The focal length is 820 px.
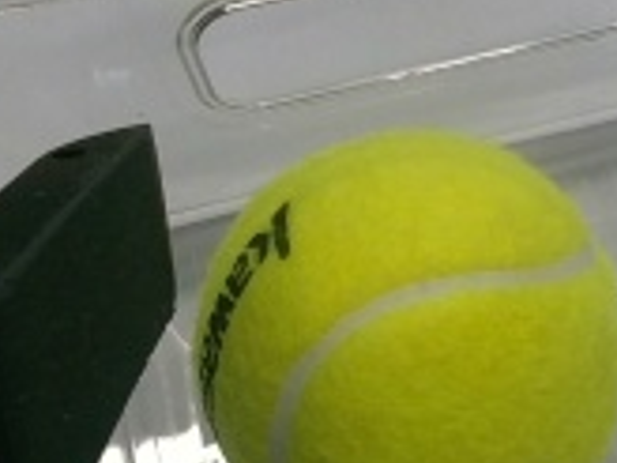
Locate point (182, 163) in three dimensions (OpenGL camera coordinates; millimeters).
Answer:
(-27, 15, -188)

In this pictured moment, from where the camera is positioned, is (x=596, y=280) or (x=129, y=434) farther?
(x=129, y=434)

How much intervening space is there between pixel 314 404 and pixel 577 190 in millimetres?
95

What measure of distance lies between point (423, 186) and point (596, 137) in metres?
0.085

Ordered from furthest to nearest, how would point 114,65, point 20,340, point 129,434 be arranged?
point 129,434 → point 114,65 → point 20,340

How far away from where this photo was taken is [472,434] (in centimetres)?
10.3

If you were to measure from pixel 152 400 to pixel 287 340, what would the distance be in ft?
0.225

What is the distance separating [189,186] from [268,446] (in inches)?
3.39

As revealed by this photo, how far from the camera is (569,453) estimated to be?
0.356 feet

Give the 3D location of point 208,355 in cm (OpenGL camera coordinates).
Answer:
(-1.2, -1.5, -10.3)

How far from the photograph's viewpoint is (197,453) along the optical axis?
163 mm

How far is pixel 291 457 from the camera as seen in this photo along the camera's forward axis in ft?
0.361

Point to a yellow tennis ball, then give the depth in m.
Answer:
(411, 348), 0.102 m

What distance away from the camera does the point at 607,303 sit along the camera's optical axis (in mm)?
113

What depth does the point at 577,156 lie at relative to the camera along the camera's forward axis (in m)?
0.177

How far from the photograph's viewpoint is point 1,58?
0.126 metres

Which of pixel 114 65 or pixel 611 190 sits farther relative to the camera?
pixel 611 190

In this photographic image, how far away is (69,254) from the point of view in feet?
0.278
